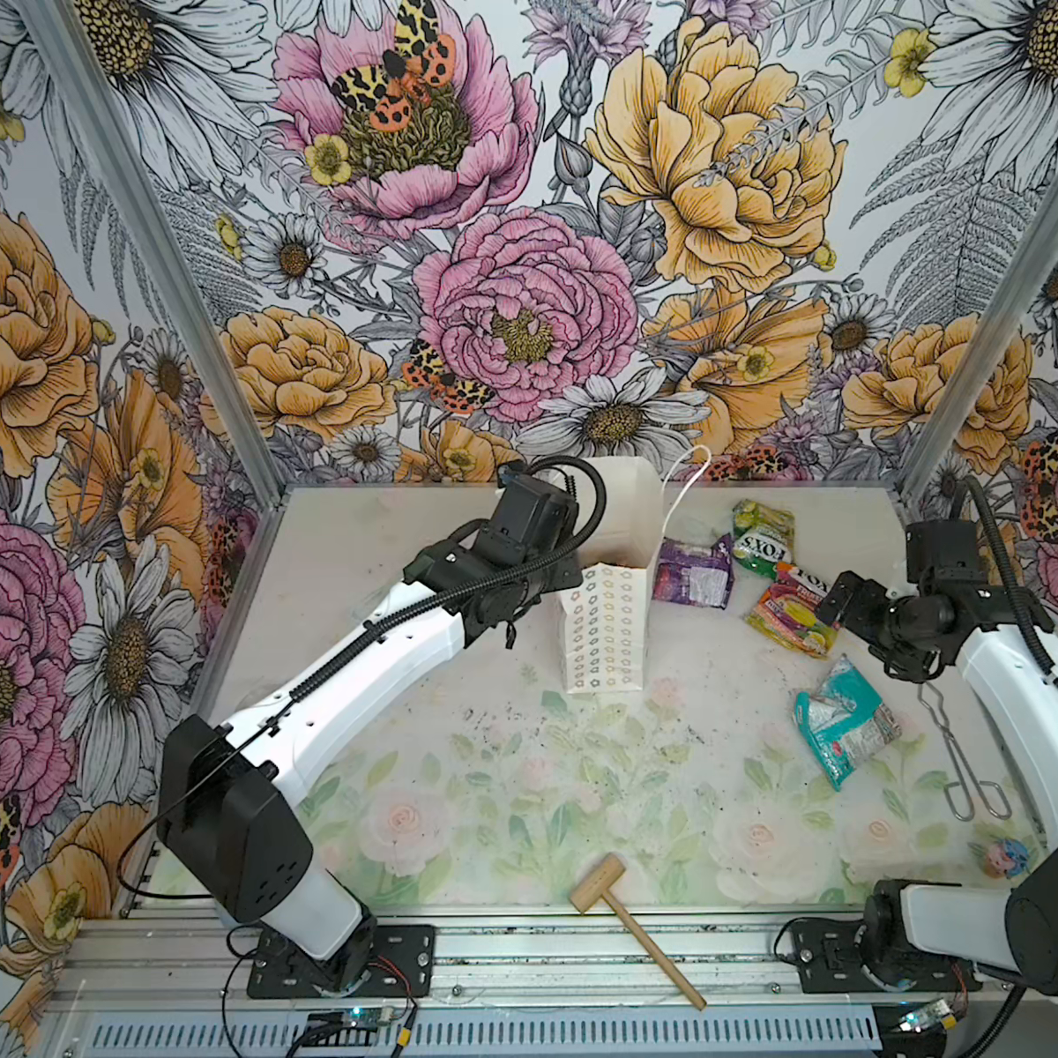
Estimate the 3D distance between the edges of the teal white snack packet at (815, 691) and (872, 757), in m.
0.105
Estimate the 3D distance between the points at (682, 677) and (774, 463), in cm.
48.7
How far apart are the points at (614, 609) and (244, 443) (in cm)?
74.3
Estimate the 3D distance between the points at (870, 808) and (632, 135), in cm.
91.3
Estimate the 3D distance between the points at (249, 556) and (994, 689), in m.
1.133
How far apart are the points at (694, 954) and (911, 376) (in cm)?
92.2
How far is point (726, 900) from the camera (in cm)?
80.1
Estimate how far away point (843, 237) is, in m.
0.929
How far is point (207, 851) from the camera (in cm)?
45.3
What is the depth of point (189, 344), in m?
1.000
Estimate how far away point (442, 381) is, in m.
1.100
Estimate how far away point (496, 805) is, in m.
0.872
